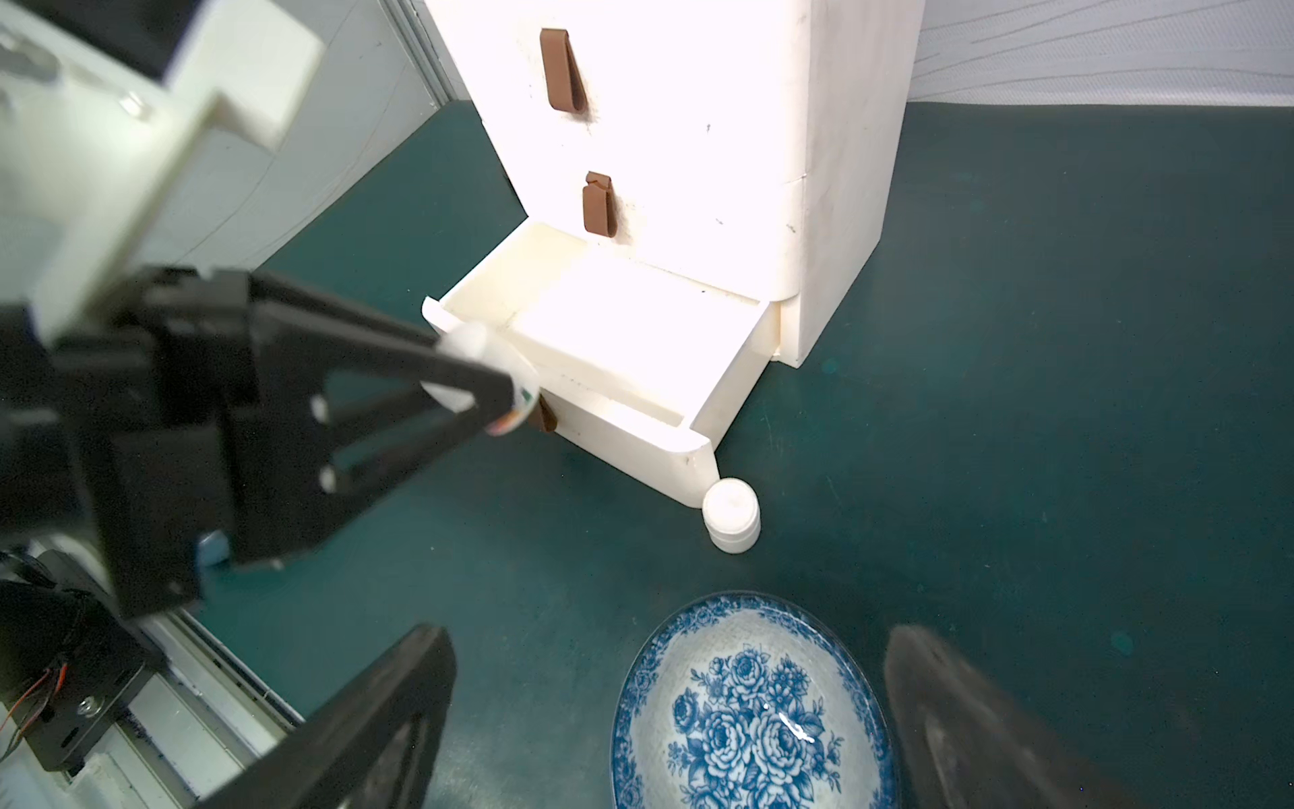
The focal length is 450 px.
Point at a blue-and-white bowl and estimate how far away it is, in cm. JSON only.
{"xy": [749, 714], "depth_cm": 23.0}
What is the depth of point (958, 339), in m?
0.347
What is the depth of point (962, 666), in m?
0.081
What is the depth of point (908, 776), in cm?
20.3
